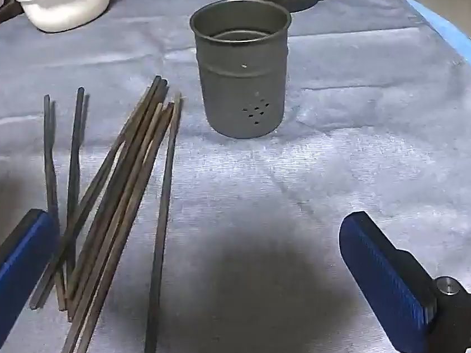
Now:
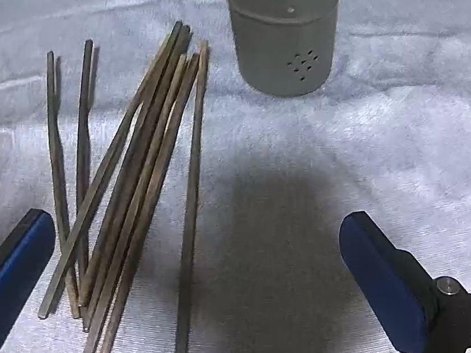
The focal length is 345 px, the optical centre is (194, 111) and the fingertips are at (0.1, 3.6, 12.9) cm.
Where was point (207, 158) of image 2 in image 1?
[177, 185]
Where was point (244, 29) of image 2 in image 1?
[210, 83]
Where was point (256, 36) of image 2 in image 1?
[219, 88]
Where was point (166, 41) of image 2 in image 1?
[146, 92]
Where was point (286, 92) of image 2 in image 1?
[244, 135]
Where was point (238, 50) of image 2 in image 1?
[205, 101]
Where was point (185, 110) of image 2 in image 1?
[160, 147]
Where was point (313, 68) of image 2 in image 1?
[265, 114]
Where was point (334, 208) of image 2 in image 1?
[282, 225]
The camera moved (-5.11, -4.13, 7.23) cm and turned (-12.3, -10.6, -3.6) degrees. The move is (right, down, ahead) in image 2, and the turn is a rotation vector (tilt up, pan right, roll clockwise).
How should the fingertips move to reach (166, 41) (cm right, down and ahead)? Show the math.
In image 1: (146, 92)
Lens distortion: too large to triangulate
Depth by eye ≈ 30.2 cm
Right of the camera ≈ -2.5 cm
Down from the camera ≈ -6.3 cm
From the fingertips = (right, down, depth) − fingertips = (-2.5, -6.3, 30.2) − (0.1, 3.6, 12.9) = (-2.6, -9.9, 17.3) cm
If I closed now, would that point be between the fingertips? no
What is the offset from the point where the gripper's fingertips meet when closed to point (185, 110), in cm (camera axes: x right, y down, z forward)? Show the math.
In image 1: (160, 147)
Lens distortion: too large to triangulate
Depth by eye ≈ 25.6 cm
Right of the camera = (x − centre x) × depth ÷ focal length = (185 − 194) × 25.6 ÷ 345 = -0.7 cm
Down from the camera = (y − centre y) × depth ÷ focal length = (110 − 111) × 25.6 ÷ 345 = -0.1 cm
From the fingertips = (right, down, depth) − fingertips = (-0.7, -0.1, 25.6) − (0.1, 3.6, 12.9) = (-0.8, -3.7, 12.7) cm
If I closed now, would that point be between the fingertips? no
